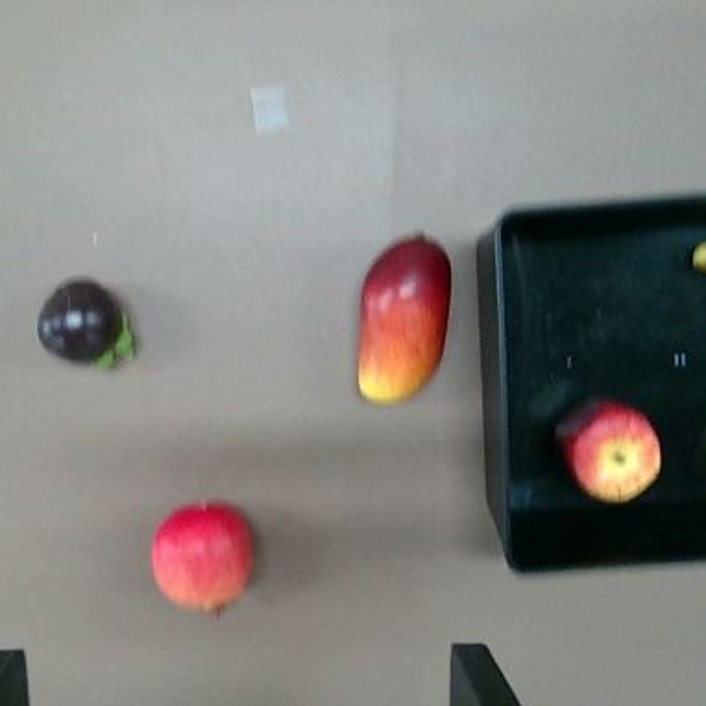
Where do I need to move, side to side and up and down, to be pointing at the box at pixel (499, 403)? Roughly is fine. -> It needs 6 in right and 1 in up.
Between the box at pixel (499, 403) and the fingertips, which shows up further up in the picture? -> In the picture, the box at pixel (499, 403) appears further up.
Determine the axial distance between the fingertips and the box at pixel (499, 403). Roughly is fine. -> Estimated 12 in.
